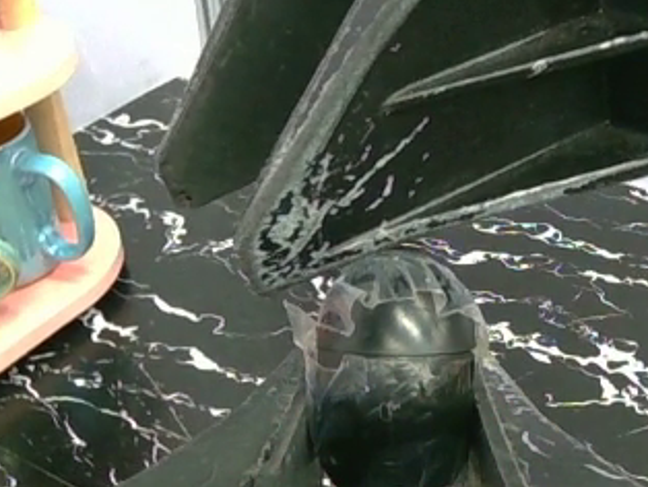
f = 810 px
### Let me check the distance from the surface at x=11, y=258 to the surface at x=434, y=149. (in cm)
Somewhere around 48.1 centimeters.

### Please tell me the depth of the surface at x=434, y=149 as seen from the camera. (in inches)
About 5.2 inches from the camera.

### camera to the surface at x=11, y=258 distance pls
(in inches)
About 21.9 inches from the camera.

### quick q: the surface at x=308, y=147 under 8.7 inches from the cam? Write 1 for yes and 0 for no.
1

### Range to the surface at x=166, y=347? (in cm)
Around 60.5 centimeters.

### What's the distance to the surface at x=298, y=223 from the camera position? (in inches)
Approximately 5.0 inches.

